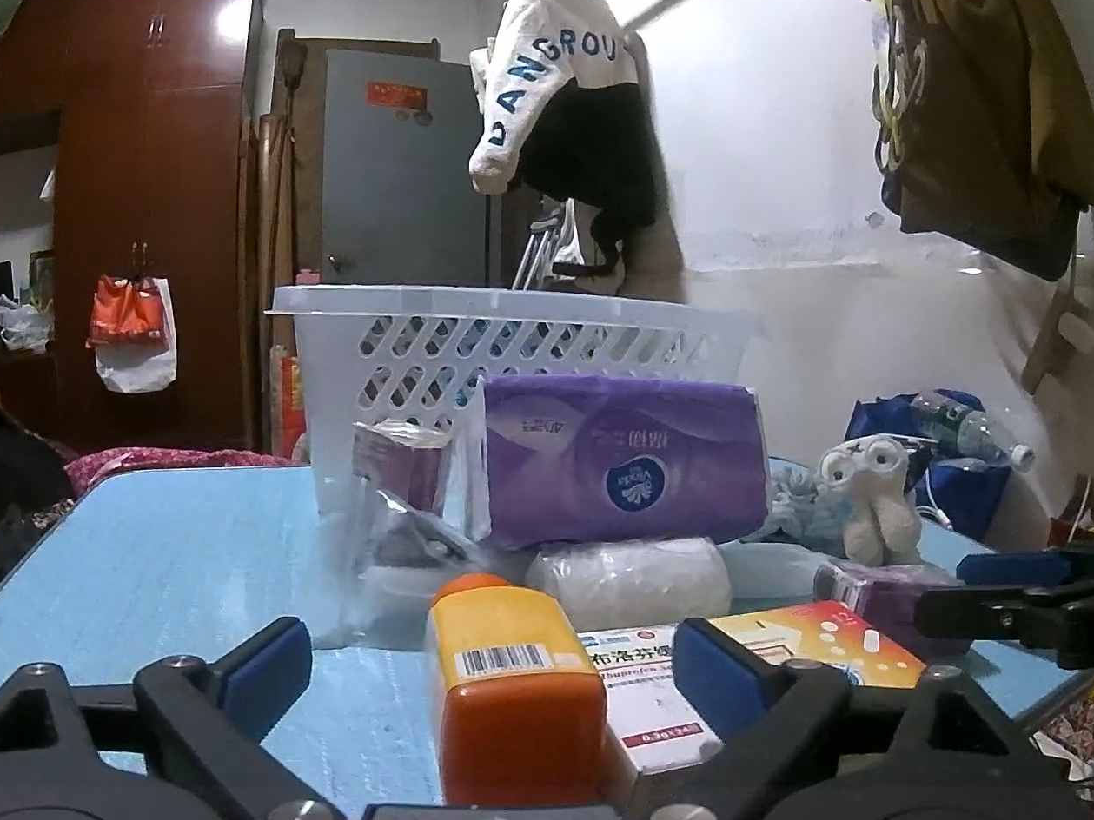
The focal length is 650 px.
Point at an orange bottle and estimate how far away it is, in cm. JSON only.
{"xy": [517, 689], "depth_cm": 13.7}
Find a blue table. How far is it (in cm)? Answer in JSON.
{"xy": [169, 558], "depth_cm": 29.7}
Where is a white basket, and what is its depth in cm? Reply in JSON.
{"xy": [517, 341], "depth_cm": 32.5}
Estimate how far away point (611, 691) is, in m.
0.175
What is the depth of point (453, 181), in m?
2.657
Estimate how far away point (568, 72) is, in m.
1.241
